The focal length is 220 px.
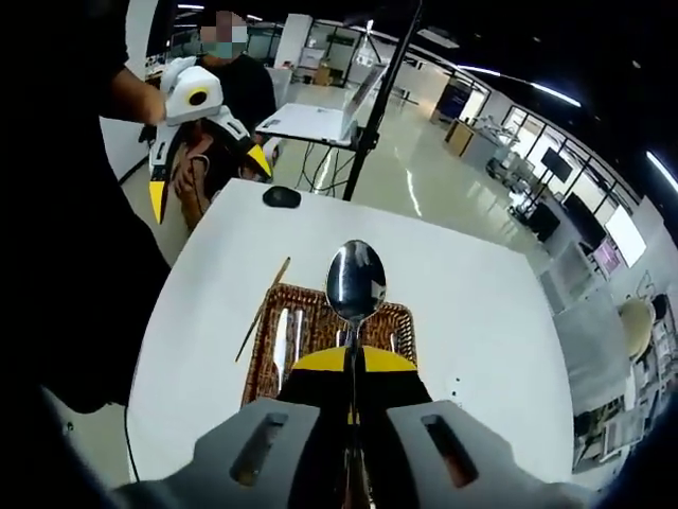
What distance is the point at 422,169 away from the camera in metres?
3.177

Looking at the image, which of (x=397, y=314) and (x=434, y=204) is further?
(x=434, y=204)

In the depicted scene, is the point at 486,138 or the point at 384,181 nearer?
the point at 384,181

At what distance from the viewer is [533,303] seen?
0.593 meters

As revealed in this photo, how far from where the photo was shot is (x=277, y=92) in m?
0.910

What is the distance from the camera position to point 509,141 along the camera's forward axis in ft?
12.743

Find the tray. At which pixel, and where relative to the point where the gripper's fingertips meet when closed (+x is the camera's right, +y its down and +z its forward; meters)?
[409,329], offset (0.091, 0.089, 0.241)

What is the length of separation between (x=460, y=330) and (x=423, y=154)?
3863 millimetres

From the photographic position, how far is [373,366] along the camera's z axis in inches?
3.46

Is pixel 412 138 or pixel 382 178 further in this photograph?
pixel 412 138

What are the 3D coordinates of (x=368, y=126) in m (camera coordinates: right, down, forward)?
(0.055, -0.405, 0.672)

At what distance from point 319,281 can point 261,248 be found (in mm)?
143

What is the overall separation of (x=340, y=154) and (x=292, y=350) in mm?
2801

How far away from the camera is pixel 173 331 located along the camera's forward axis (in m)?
0.272

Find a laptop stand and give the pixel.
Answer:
(361, 98)

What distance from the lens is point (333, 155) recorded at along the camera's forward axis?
2.688m

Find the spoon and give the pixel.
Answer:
(355, 279)

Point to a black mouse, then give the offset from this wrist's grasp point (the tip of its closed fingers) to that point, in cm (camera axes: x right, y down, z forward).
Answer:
(282,195), offset (-18.7, -18.8, 41.3)

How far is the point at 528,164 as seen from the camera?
12.966 ft

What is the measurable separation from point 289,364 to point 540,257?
4118mm

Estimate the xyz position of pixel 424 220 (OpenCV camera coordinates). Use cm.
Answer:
(76.8, -29.4, 227.3)
